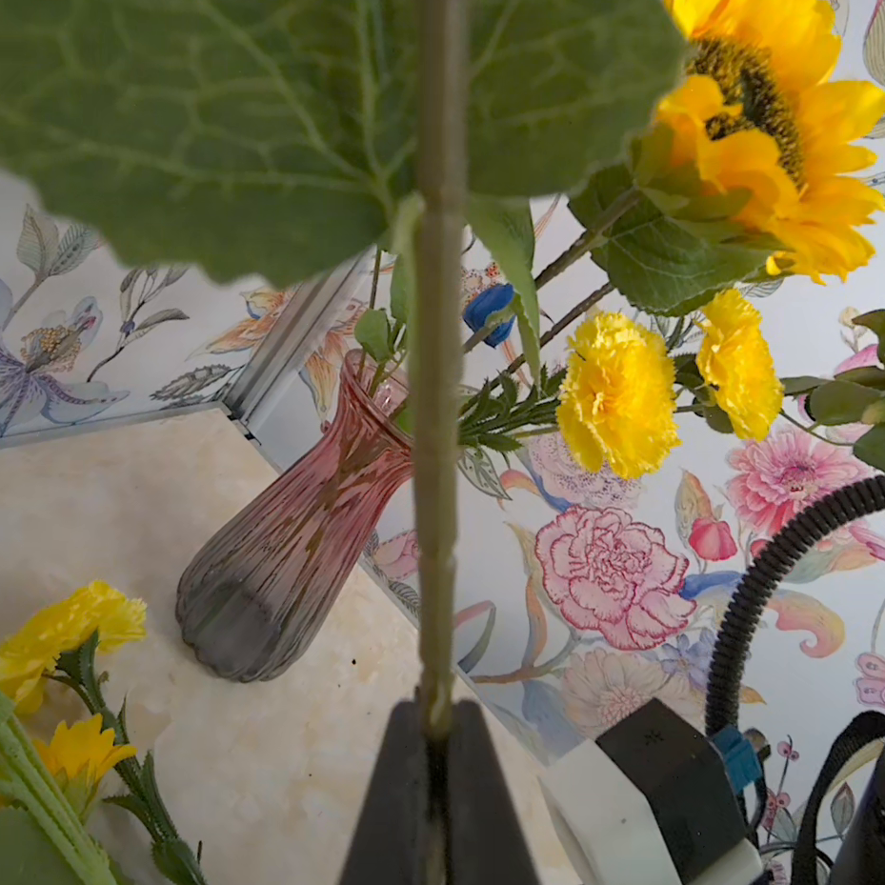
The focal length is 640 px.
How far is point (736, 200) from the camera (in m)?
0.155
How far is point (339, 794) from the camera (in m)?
0.436
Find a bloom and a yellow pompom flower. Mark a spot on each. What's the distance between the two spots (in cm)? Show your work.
Bloom: pixel (611, 568), depth ≈ 66.2 cm
Yellow pompom flower: pixel (616, 409), depth ≈ 28.0 cm
Difference across the image ≈ 19.8 cm
Depth difference = 66.2 - 28.0 = 38.2 cm
Distance = √(difference across the image² + depth difference²) = √(19.8² + 38.2²) = 43.0 cm
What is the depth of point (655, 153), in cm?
16.3
